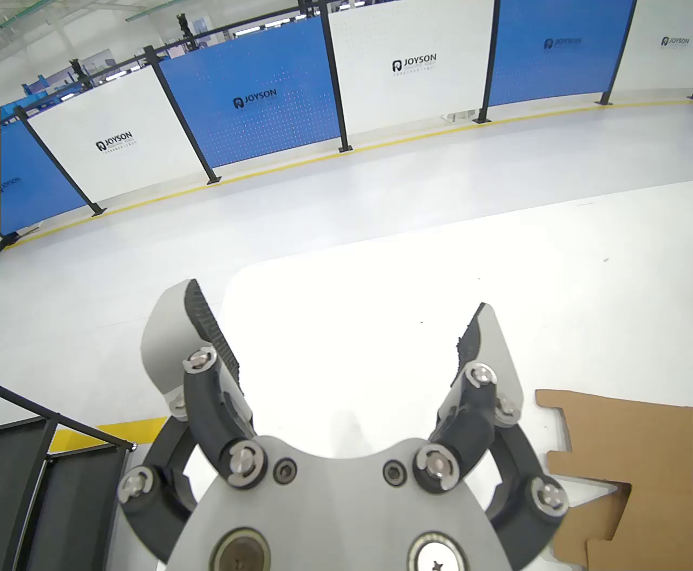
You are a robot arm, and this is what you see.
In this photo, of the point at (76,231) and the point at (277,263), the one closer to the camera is the point at (277,263).
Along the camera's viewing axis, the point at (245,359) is 0.33m out.
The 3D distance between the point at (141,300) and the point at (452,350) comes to 1.91m.
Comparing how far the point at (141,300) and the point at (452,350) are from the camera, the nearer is the point at (452,350).
